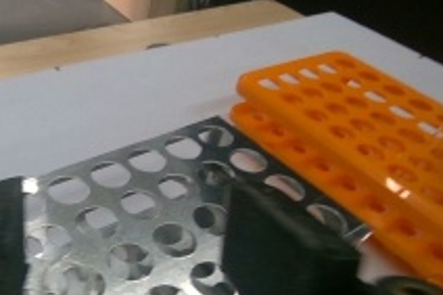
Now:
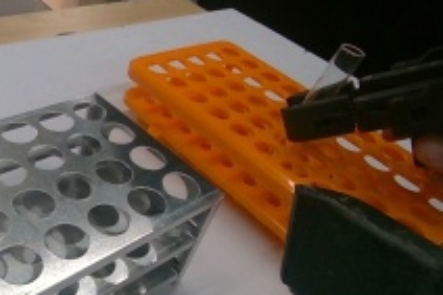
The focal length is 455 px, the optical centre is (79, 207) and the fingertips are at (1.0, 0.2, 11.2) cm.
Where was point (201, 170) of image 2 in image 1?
[333, 198]
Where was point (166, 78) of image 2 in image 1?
[279, 94]
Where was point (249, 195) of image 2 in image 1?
[379, 223]
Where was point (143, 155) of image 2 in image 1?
[278, 186]
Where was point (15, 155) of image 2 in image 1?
[148, 186]
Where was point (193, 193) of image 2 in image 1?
[338, 228]
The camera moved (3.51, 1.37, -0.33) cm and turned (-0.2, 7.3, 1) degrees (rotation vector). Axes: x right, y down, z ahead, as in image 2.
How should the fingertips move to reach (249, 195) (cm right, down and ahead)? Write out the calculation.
Same point in image 1: (379, 223)
Lens distortion: small
Without the rotation = (379, 223) rotated by (0.2, -7.3, -1) degrees = (302, 216)
Parallax in x = 302 − 249 = 53 px
Pixels from centre = 302 − 79 = 223 px
Depth = (focal length × move right − pixels from centre × move ahead) ÷ parallax = (455 × 3.51 − 223 × (-0.33)) ÷ 53 = (1597.05 − (-73.59)) ÷ 53 = 1670.64 ÷ 53 = 31.5 cm
Right of the camera = (x − centre x) × depth ÷ focal length = (249 − 79) × 31.5 ÷ 455 = 11.8 cm
Down from the camera = (y − centre y) × depth ÷ focal length = (195 − 207) × 31.5 ÷ 455 = -0.8 cm
From the fingertips = (right, down, depth) − fingertips = (11.8, -0.8, 31.5) − (1.0, 0.2, 11.2) = (10.8, -1.0, 20.3) cm
Between the fingers? no
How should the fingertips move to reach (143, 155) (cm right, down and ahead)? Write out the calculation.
Same point in image 1: (278, 186)
Lens distortion: small
Without the rotation = (278, 186) rotated by (0.2, -7.3, -1) degrees = (212, 183)
Parallax in x = 212 − 143 = 69 px
Pixels from centre = 212 − 79 = 133 px
Depth = (focal length × move right − pixels from centre × move ahead) ÷ parallax = (455 × 3.51 − 133 × (-0.33)) ÷ 69 = (1597.05 − (-43.89)) ÷ 69 = 1640.94 ÷ 69 = 23.8 cm
Right of the camera = (x − centre x) × depth ÷ focal length = (143 − 79) × 23.8 ÷ 455 = 3.3 cm
Down from the camera = (y − centre y) × depth ÷ focal length = (155 − 207) × 23.8 ÷ 455 = -2.7 cm
From the fingertips = (right, down, depth) − fingertips = (3.3, -2.7, 23.8) − (1.0, 0.2, 11.2) = (2.3, -2.9, 12.6) cm
Between the fingers? no
